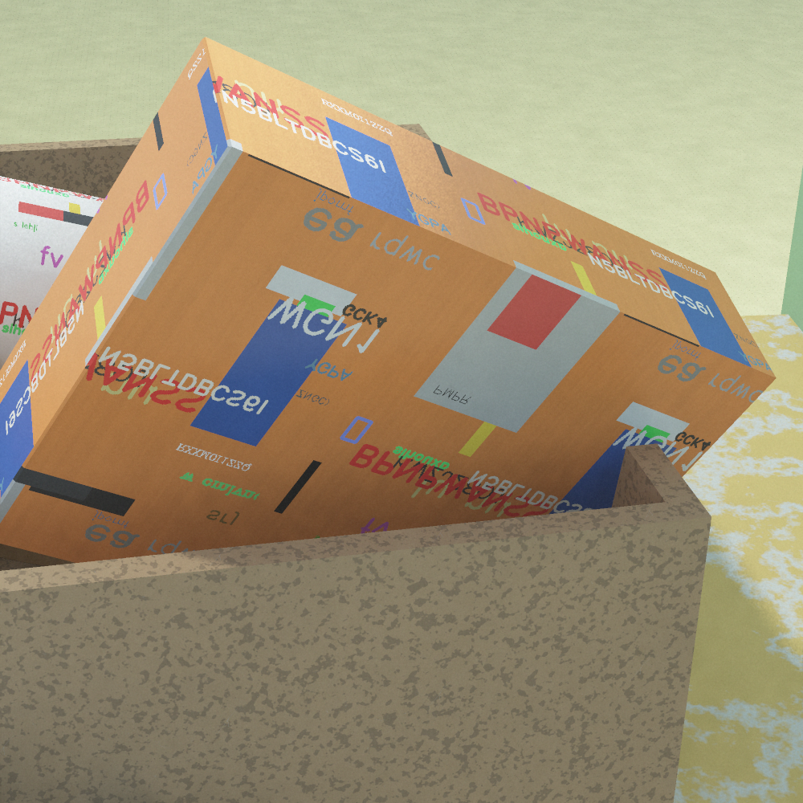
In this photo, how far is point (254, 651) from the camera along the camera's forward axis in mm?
485

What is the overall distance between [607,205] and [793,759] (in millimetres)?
2388

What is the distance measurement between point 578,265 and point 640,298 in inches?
1.00

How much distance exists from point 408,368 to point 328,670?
97 millimetres

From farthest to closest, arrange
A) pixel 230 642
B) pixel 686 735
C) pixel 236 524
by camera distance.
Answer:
pixel 686 735 > pixel 236 524 > pixel 230 642

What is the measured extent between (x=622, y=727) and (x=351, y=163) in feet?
0.698

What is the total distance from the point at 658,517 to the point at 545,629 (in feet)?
0.167

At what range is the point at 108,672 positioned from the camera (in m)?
0.477

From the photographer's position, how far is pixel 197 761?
50.0cm

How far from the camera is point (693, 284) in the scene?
552 millimetres

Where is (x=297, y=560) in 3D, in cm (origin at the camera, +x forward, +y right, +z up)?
(47.4, -3.1, -4.8)

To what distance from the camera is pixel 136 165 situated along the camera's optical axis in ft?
1.576

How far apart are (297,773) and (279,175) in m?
0.198

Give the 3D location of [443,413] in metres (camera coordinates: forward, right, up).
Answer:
(0.510, 0.014, -0.004)

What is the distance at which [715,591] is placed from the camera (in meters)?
0.763

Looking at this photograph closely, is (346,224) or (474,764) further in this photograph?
(474,764)

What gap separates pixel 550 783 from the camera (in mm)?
538

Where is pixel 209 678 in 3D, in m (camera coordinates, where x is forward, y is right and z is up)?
(0.486, -0.059, -0.085)

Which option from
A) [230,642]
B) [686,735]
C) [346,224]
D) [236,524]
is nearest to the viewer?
[346,224]

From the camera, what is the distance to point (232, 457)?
503 mm

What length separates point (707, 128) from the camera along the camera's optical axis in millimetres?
3407
